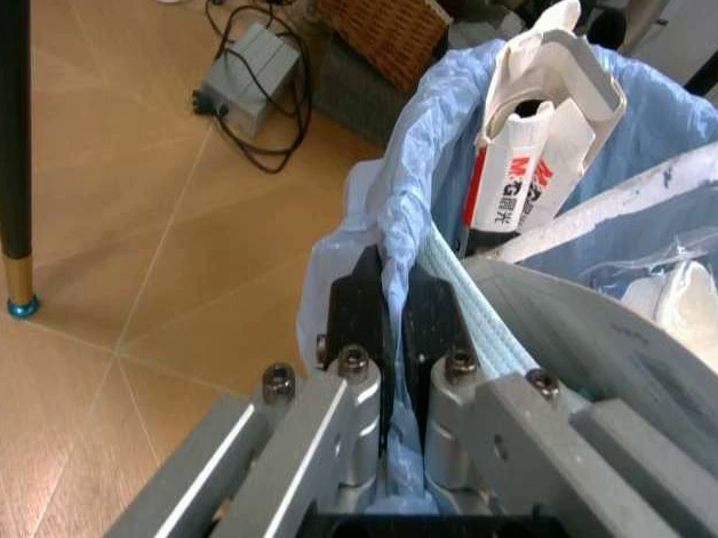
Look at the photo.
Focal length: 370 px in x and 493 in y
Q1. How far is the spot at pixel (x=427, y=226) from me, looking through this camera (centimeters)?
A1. The camera is 11.8 centimeters from the spot at pixel (x=427, y=226).

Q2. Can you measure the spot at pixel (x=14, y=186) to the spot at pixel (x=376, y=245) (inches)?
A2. 18.9 inches

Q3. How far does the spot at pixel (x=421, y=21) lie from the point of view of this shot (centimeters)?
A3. Somewhere near 84.8 centimeters.

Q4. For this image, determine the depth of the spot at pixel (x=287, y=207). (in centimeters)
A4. Somewhere near 79.7 centimeters.

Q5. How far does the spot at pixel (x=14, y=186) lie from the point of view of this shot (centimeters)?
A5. That's 40.0 centimeters.

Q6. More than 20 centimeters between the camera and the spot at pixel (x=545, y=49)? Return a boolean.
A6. False

